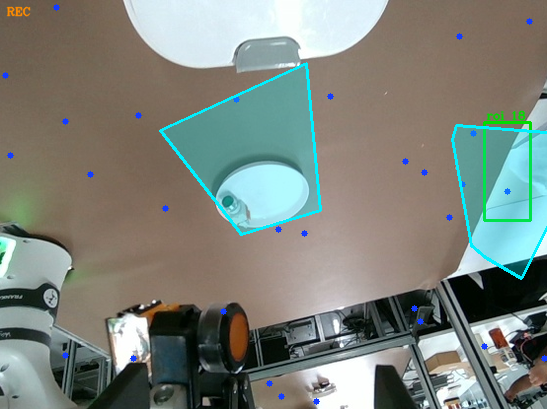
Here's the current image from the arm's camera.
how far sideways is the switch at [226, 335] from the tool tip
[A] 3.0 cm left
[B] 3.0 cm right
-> A
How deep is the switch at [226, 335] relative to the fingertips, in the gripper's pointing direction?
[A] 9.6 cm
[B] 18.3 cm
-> A
